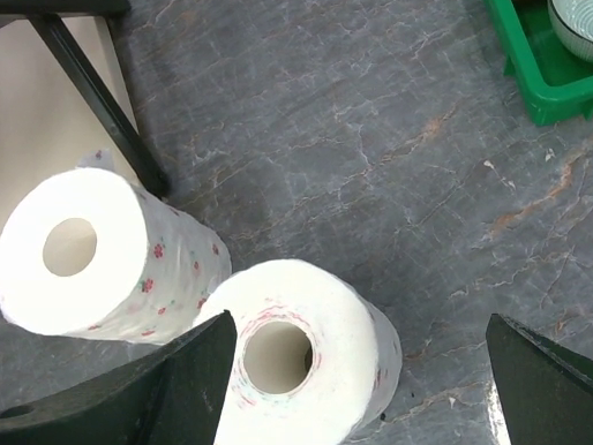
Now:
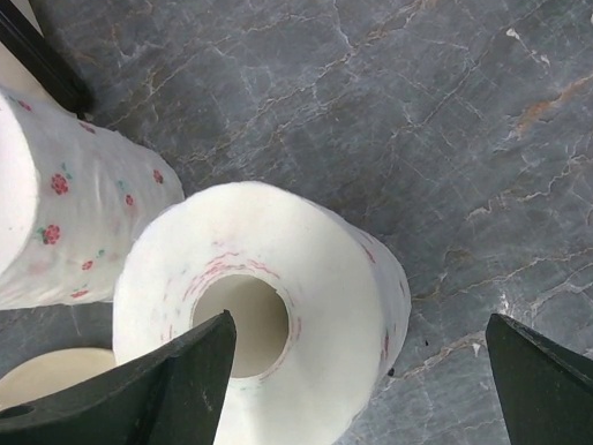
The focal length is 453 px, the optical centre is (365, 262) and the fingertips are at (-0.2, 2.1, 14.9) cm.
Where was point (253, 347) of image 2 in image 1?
[285, 374]
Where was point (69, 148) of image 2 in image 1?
[166, 226]
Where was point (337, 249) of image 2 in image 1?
[351, 309]
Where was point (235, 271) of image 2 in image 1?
[279, 319]
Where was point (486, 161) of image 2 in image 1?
[465, 255]
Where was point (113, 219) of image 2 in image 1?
[185, 278]
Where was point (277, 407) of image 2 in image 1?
[299, 416]
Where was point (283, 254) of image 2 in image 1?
[313, 309]
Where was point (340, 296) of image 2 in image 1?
[350, 340]
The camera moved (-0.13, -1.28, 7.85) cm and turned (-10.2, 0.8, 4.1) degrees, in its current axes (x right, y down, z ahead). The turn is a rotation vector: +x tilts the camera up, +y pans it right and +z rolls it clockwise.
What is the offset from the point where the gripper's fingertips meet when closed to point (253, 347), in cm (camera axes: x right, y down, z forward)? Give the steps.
In image 1: (285, 374)
Lens distortion: small
With the camera's turn undone = (285, 374) rotated by (10.2, -0.8, -4.1) degrees = (286, 297)
Parallax in y = 297 - 347 = -50 px
Pixels from centre = 297 - 262 = 35 px
Depth = (focal length × move down - pixels from centre × move ahead) / parallax = (453 × (-1.28) - 35 × 7.85) / (-50) = (-579.84 - 274.75) / (-50) = -854.59 / (-50) = 17.1 cm
Right of the camera = (x - centre x) × depth / focal length = (253 - 365) × 17.1 / 453 = -4.2 cm
Down from the camera = (y - centre y) × depth / focal length = (347 - 262) × 17.1 / 453 = 3.2 cm
Offset = (right, down, depth) - fingertips = (-4.2, 3.2, 17.1) - (-0.2, 2.1, 14.9) = (-4.0, 1.1, 2.2) cm
Between the fingers? no
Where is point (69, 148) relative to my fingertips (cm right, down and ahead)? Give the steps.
In image 1: (166, 226)
Lens distortion: small
With the camera's turn undone = (166, 226) rotated by (10.2, -0.8, -4.1) degrees = (148, 158)
Parallax in x = 148 - 69 = 79 px
Pixels from centre = 148 - 365 = -217 px
Depth = (focal length × move right - pixels from centre × move ahead) / parallax = (453 × (-0.13) - (-217) × 7.85) / 79 = (-58.89 - (-1703.45)) / 79 = 1644.56 / 79 = 20.8 cm
Right of the camera ≈ -13.8 cm
Down from the camera ≈ -5.3 cm
Offset = (right, down, depth) - fingertips = (-13.8, -5.3, 20.8) - (-0.2, 2.1, 14.9) = (-13.6, -7.4, 5.9) cm
Between the fingers? no
